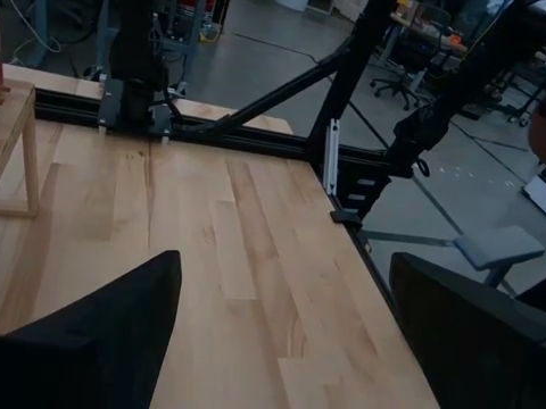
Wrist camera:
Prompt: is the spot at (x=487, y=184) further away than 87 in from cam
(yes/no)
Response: yes

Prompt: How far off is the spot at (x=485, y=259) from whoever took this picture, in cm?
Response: Looks like 87.6 cm.

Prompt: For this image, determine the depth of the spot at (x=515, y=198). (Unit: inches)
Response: 143.2 in, roughly.

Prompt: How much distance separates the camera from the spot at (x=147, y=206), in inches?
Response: Around 20.8 in.

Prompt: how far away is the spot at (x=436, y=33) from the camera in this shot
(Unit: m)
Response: 4.850 m, roughly.

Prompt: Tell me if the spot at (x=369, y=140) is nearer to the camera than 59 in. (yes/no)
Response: no

